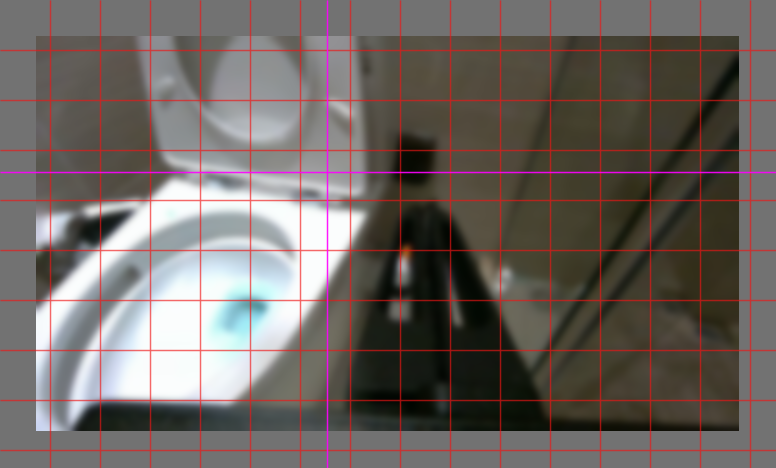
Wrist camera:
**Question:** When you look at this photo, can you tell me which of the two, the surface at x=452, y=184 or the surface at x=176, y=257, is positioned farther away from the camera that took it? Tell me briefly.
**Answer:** Probably the surface at x=452, y=184.

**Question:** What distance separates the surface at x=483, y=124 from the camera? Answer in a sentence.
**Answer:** It's 80.0 cm away.

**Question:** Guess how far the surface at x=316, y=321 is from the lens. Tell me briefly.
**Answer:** Somewhere near 54.5 cm.

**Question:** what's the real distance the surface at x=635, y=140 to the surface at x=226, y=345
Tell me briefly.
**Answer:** Looks like 89.7 cm.

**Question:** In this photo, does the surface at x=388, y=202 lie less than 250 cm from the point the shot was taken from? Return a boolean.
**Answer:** true

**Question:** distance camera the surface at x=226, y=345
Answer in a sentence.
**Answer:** I'd say 63.8 cm.

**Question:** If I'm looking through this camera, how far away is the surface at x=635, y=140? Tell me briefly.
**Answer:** 72.2 cm or so.

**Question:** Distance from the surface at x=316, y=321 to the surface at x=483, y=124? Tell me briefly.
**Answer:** Best guess: 56.3 cm.

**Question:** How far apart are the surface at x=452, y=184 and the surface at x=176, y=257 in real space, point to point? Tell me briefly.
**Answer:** Around 64.1 cm.

